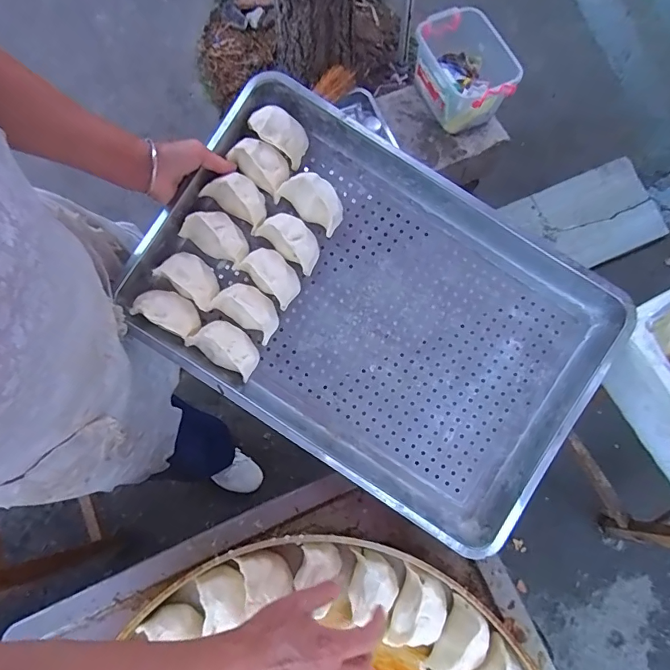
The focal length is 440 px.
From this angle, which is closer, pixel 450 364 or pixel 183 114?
pixel 450 364

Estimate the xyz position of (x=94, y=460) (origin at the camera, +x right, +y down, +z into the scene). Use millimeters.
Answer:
(-303, 158, 558)

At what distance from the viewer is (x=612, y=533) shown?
115.3 cm

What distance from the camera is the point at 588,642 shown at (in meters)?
1.10

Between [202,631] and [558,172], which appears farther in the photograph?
[558,172]

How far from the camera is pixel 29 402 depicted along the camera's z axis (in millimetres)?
332

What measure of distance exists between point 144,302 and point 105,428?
161mm

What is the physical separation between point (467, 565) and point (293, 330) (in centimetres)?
38.7

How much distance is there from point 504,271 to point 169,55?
1.36 m

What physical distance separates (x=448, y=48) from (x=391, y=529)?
1.33 meters

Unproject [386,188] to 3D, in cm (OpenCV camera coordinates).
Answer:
(7.2, -20.6, 62.2)

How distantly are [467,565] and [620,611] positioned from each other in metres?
0.85

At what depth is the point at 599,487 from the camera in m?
1.10

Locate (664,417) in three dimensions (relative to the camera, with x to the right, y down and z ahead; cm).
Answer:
(42.1, 10.6, 56.8)

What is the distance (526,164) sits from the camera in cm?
160.9

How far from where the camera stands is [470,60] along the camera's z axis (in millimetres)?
1231

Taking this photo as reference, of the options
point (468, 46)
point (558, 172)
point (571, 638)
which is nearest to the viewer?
point (571, 638)

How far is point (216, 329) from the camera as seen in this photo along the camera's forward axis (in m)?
0.58

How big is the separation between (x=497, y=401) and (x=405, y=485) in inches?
6.66

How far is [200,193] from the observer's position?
59.3cm

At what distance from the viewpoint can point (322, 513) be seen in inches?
23.65

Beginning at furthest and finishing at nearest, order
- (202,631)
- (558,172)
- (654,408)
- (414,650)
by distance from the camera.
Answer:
1. (558,172)
2. (654,408)
3. (414,650)
4. (202,631)

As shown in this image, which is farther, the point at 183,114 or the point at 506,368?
the point at 183,114
